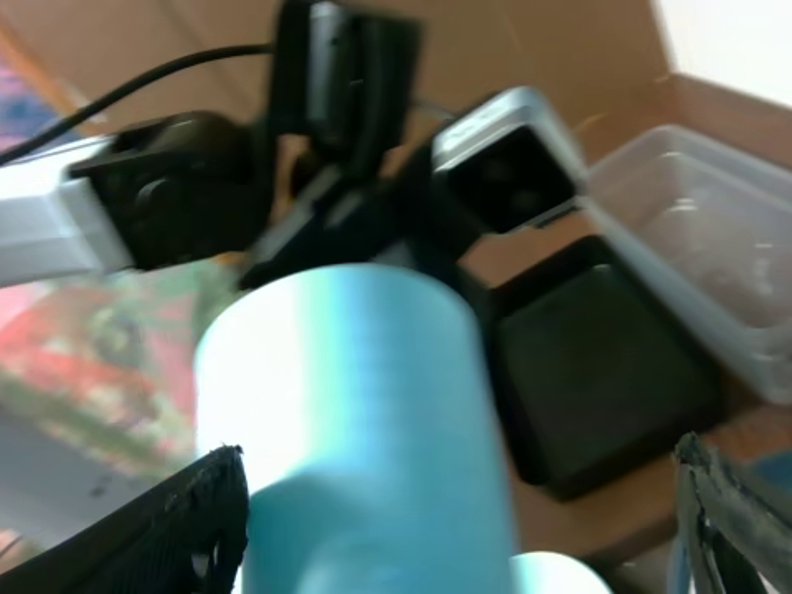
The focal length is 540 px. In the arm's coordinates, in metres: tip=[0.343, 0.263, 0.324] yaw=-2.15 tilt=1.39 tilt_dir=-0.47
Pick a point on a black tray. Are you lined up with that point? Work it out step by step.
Black tray: pixel (608, 385)
Where the gripper would land if it went straight down: (480, 521)
Offset right in the picture ≈ -0.019 m (measured parallel to the ground, though from here the point appears right of the landing spot)
Offset up in the picture ≈ 0.297 m
Picture right, in the arm's axes = (cos(yaw), sin(yaw)) = (cos(-2.15), sin(-2.15)) = (-0.547, -0.837)
Picture up, in the arm's axes = (-sin(yaw), cos(yaw)) = (0.837, -0.547)
Move = offset right × picture right + offset up × picture up = -0.019 × (-0.547, -0.837) + 0.297 × (0.837, -0.547) = (0.259, -0.147) m
New position = tip + move = (0.343, 0.263) + (0.259, -0.147) = (0.602, 0.116) m
Distance to move = √(0.259² + (-0.147)²) = 0.298 m
Lined up (within 0.02 m)? 0.298 ≥ 0.02, so no
